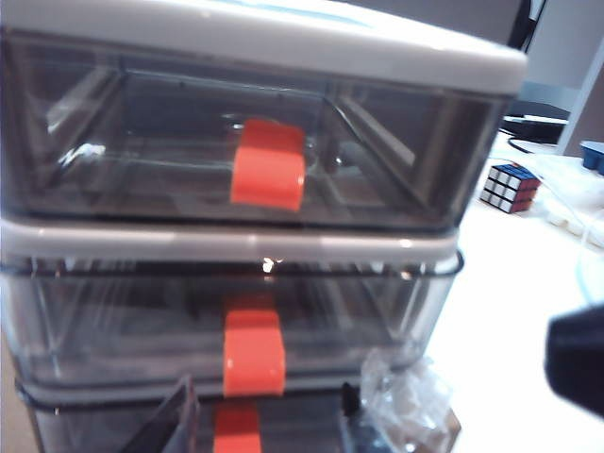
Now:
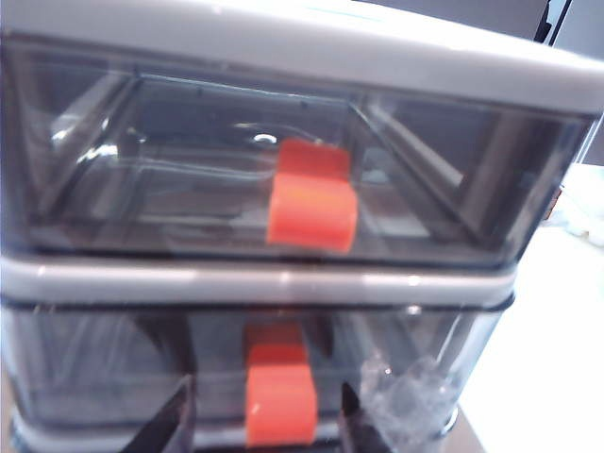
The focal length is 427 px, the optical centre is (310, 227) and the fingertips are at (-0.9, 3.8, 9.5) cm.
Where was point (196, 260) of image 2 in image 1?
[176, 224]
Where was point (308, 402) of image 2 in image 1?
[277, 355]
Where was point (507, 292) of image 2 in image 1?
[452, 254]
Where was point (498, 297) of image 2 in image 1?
[446, 259]
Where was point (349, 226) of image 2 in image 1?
[297, 185]
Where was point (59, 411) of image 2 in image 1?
[57, 372]
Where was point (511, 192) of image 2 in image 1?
[452, 168]
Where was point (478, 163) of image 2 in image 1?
[427, 144]
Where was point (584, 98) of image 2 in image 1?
[500, 80]
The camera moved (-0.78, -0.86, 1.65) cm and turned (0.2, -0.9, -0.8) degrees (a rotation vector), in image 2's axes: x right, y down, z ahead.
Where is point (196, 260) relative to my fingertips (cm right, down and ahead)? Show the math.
In image 1: (176, 224)
Lens distortion: small
Corrected for the turn = (176, 224) rotated by (-0.2, 0.9, 0.8) degrees = (183, 224)
Parallax in y = 224 − 260 = -36 px
Pixels from centre = 224 − 227 = -3 px
Depth = (focal length × move down − pixels from centre × move ahead) / parallax = (427 × (-0.86) − (-3) × 1.65) / (-36) = (-367.22 − (-4.95)) / (-36) = -362.27 / (-36) = 10.1 cm
Right of the camera = (x − centre x) × depth / focal length = (196 − 310) × 10.1 / 427 = -2.7 cm
Down from the camera = (y − centre y) × depth / focal length = (260 − 227) × 10.1 / 427 = 0.8 cm
Offset = (right, down, depth) − fingertips = (-2.7, 0.8, 10.1) − (-0.9, 3.8, 9.5) = (-1.8, -3.0, 0.6) cm
Between the fingers? no
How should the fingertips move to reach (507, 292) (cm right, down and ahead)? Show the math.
In image 1: (452, 254)
Lens distortion: small
Corrected for the turn = (452, 254) rotated by (-0.2, 0.9, 0.8) degrees = (459, 258)
Parallax in x = 459 − 507 = -48 px
Pixels from centre = 459 − 310 = 149 px
Depth = (focal length × move right − pixels from centre × move ahead) / parallax = (427 × (-0.78) − 149 × 1.65) / (-48) = (-333.06 − 245.85) / (-48) = -578.91 / (-48) = 12.1 cm
Right of the camera = (x − centre x) × depth / focal length = (507 − 310) × 12.1 / 427 = 5.6 cm
Down from the camera = (y − centre y) × depth / focal length = (292 − 227) × 12.1 / 427 = 1.8 cm
Offset = (right, down, depth) − fingertips = (5.6, 1.8, 12.1) − (-0.9, 3.8, 9.5) = (6.5, -2.0, 2.6) cm
Between the fingers? no
